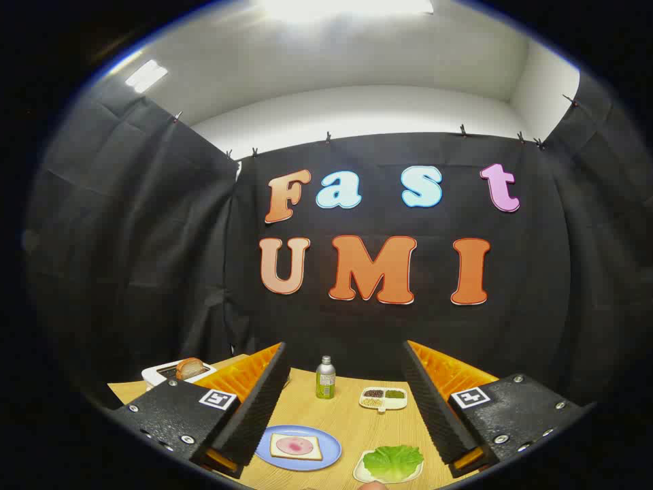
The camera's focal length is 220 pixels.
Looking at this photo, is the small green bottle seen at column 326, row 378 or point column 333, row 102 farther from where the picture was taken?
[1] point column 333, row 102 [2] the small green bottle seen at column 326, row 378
[1] point column 333, row 102
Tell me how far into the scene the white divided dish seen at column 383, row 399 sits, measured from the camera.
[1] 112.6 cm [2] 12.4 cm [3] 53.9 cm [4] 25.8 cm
[3] 53.9 cm
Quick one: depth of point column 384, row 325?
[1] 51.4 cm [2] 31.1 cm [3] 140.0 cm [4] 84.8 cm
[4] 84.8 cm
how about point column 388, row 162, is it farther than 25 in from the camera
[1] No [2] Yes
[2] Yes
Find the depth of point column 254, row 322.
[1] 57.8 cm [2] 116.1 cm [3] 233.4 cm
[2] 116.1 cm
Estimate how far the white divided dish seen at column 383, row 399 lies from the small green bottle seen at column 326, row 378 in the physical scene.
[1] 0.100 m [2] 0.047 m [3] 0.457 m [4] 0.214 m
[4] 0.214 m
